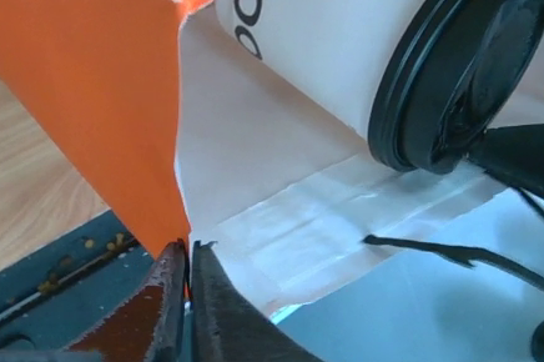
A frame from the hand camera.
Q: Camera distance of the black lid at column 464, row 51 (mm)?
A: 174
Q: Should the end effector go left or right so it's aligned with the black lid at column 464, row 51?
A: right
